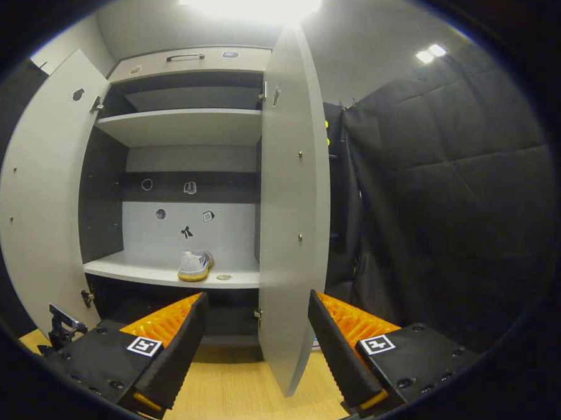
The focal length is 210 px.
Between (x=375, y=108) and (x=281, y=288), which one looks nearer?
(x=281, y=288)

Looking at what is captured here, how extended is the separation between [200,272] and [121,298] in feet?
1.329

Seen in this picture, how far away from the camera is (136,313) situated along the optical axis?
1.354ft

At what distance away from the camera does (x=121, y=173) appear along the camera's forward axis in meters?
0.531

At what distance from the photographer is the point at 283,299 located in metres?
0.251

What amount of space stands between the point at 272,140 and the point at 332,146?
90.1 centimetres

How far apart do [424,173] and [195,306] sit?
2.841 ft

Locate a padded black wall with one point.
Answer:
[450, 200]

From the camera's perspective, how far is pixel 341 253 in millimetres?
1061

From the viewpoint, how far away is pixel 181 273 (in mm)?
379

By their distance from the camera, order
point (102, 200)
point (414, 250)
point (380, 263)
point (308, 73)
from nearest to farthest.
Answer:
point (308, 73)
point (102, 200)
point (414, 250)
point (380, 263)

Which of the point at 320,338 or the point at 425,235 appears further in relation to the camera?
the point at 425,235

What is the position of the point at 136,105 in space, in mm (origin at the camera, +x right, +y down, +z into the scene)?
(-492, -430, 474)

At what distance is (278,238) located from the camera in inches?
11.59

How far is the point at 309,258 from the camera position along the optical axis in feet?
0.605

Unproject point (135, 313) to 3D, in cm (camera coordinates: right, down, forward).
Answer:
(-43.0, 36.6, 41.3)

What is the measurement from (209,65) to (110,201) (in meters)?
0.559

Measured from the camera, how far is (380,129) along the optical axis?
0.868 metres
